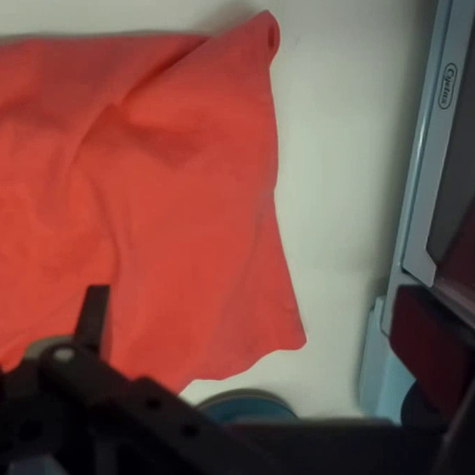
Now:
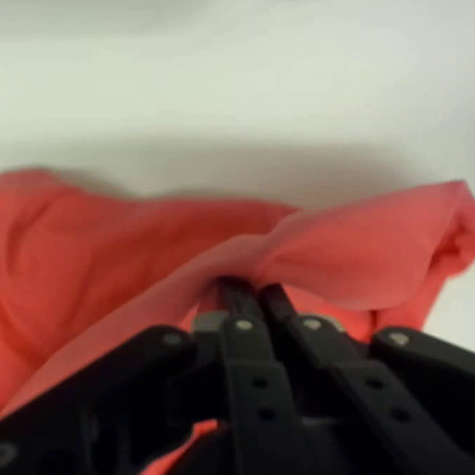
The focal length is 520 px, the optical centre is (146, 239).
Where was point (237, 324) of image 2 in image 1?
on the gripper
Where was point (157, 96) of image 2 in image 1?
out of view
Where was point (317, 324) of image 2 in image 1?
on the gripper
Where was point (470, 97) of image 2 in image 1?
out of view
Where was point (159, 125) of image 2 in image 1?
out of view
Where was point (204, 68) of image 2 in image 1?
out of view
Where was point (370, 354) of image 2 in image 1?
on the gripper
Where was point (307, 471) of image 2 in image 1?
on the gripper
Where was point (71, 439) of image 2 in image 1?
on the gripper
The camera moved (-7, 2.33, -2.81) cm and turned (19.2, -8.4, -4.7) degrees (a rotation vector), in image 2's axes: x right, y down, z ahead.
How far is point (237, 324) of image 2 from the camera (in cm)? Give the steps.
In image 1: it moves with the camera, so can't triangulate
Depth ≈ 12.7 cm
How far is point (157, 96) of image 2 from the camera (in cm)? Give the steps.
In image 1: out of view, so can't triangulate
Depth ≈ 33.9 cm
